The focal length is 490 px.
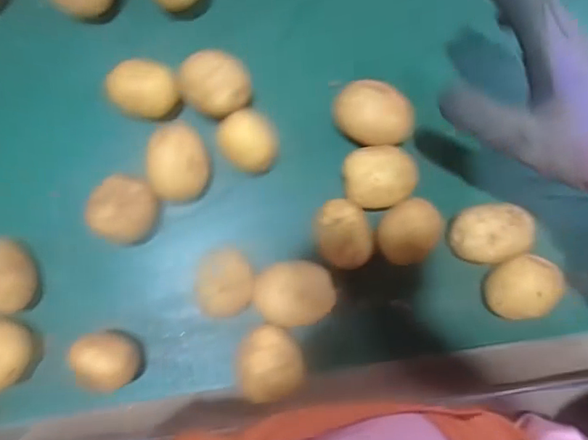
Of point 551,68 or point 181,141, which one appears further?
point 181,141

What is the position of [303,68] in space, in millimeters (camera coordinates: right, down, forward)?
(7, -136, 457)

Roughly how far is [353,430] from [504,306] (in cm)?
19.8

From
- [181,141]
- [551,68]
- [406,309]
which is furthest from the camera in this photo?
[406,309]

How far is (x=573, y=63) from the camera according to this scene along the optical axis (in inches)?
12.93

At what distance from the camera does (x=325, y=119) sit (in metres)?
0.46

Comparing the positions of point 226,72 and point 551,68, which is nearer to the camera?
point 551,68

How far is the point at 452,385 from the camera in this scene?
39.9 centimetres

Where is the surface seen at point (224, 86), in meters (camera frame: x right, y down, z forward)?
(-0.054, -0.101, 0.380)

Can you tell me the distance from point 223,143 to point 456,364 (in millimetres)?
261

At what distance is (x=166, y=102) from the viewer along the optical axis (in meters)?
0.40

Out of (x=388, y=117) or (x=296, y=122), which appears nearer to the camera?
(x=388, y=117)

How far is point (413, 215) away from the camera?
1.287 ft

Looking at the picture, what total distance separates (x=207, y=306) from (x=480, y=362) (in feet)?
0.74

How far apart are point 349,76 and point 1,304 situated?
1.143 ft

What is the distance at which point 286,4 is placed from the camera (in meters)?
0.45

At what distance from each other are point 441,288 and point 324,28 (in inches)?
9.85

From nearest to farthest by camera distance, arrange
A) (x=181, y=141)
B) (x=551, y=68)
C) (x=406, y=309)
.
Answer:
(x=551, y=68)
(x=181, y=141)
(x=406, y=309)

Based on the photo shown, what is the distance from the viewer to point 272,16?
1.484 feet

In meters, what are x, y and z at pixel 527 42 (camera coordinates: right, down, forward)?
(0.144, -0.110, 0.330)

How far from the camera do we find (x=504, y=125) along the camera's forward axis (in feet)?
1.09

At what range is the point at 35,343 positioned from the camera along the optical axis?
378 mm

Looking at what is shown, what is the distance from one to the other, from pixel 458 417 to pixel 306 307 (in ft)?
0.48
